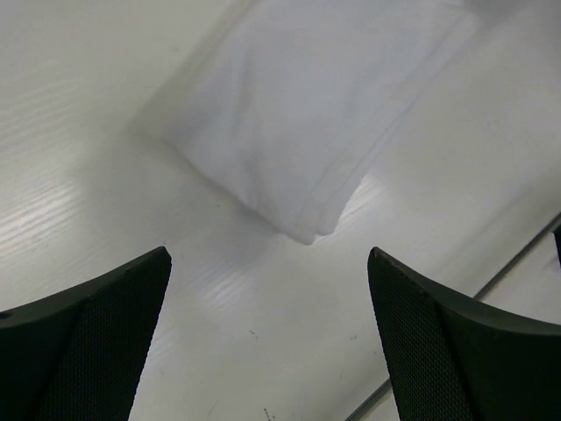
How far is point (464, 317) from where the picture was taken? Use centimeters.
7.5
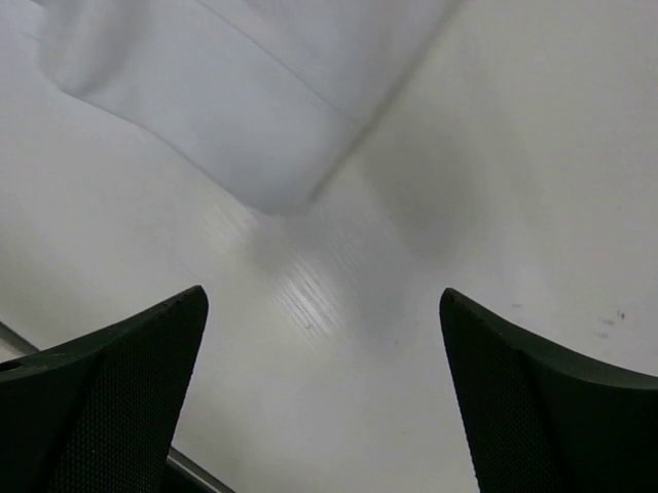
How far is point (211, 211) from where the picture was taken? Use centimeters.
26.1
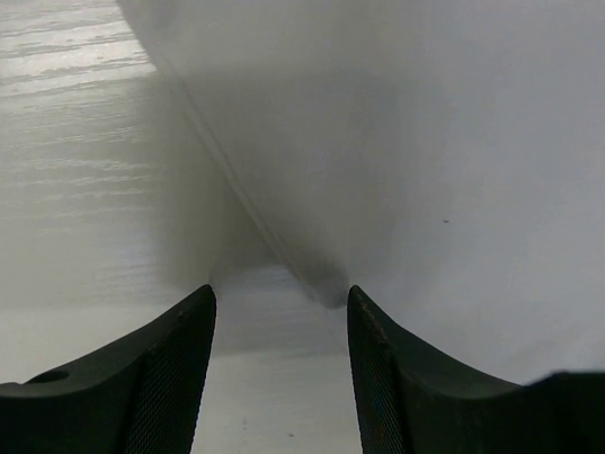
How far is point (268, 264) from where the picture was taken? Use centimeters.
15.0
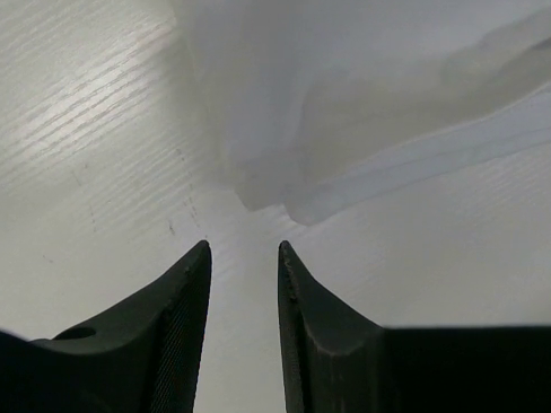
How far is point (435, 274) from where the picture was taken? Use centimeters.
27.8
